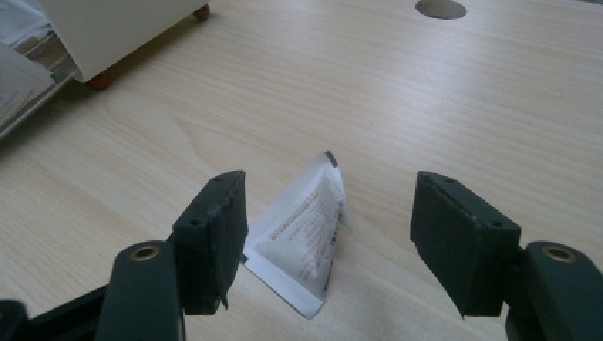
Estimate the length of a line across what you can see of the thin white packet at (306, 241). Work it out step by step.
Physical size ≈ 5.6 cm
Edges: (268, 286), (345, 198)
Apparent size = √((345 − 268)² + (286 − 198)²) = 117 px
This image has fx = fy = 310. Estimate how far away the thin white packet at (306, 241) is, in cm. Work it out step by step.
Depth = focal length × physical size ÷ apparent size = 310 × 5.6 ÷ 117 = 14.8 cm
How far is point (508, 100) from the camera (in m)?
0.216
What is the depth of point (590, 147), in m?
0.187
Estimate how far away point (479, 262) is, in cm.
6.9
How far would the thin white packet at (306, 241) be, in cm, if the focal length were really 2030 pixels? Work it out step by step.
Depth = focal length × physical size ÷ apparent size = 2030 × 5.6 ÷ 117 = 97.2 cm
